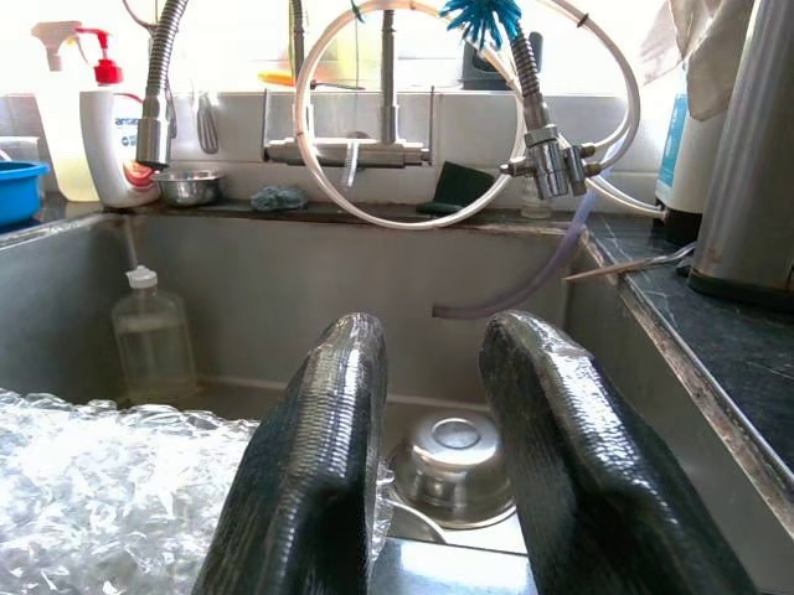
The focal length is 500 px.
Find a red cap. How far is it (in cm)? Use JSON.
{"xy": [108, 73], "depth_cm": 56.3}
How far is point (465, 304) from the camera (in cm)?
56.2
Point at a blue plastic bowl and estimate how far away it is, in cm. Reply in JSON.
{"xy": [20, 205], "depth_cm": 49.7}
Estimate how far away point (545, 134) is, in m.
0.372
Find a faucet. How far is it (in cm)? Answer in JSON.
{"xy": [390, 151], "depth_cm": 53.3}
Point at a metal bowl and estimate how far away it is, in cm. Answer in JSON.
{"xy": [450, 476], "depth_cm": 47.6}
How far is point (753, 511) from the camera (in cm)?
17.0
